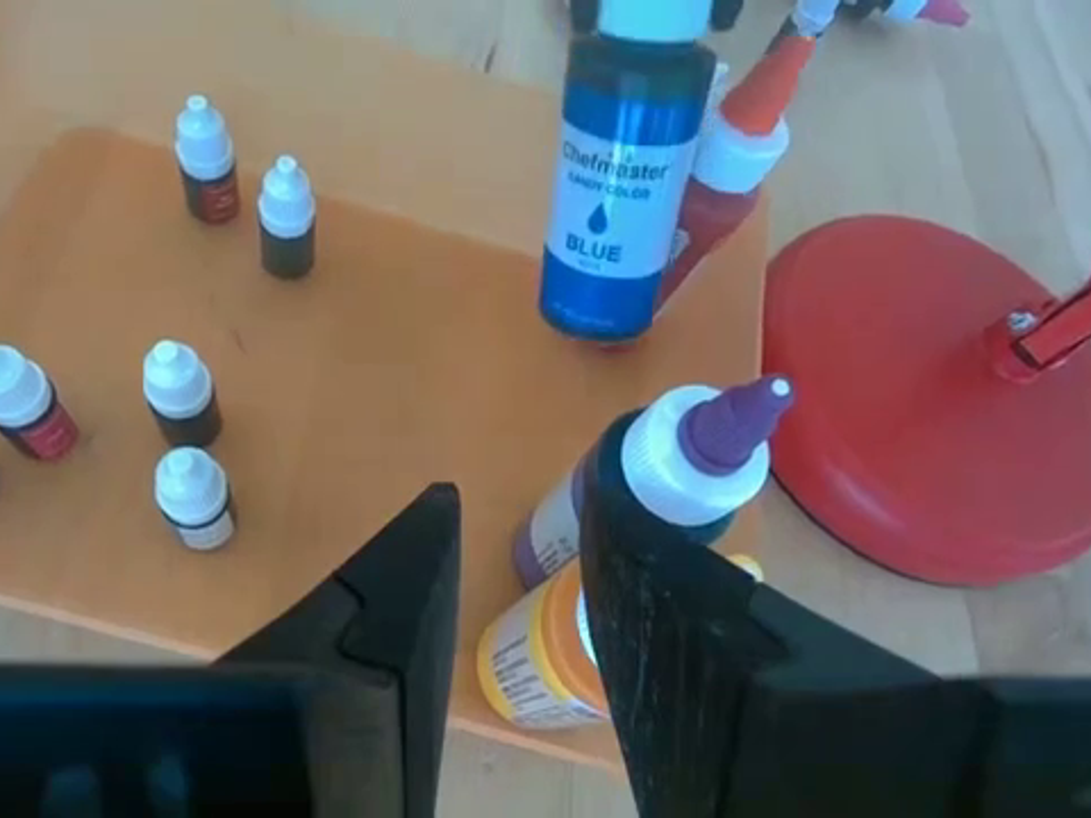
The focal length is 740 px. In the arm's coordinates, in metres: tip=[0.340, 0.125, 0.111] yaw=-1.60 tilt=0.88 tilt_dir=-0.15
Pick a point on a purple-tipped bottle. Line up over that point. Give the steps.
Purple-tipped bottle: at (692, 466)
Spot straight below the gripper: (422, 669)
Offset right in the picture ~ 0.039 m
Offset up in the picture ~ 0.023 m
Picture right, in the arm's axes = (cos(yaw), sin(yaw)) = (cos(-1.60), sin(-1.60)) = (-0.029, -1.000)
Picture up, in the arm's axes = (-sin(yaw), cos(yaw)) = (1.000, -0.029)
Move = offset right * picture right + offset up * picture up = 0.039 * (-0.029, -1.000) + 0.023 * (1.000, -0.029) = (0.022, -0.040) m
Goal = tip + move = (0.340, 0.125) + (0.022, -0.040) = (0.362, 0.085) m
Distance to move = sqrt(0.022**2 + (-0.040)**2) = 0.046 m
Lined up already (within 0.02 m)? 0.046 >= 0.02, so no
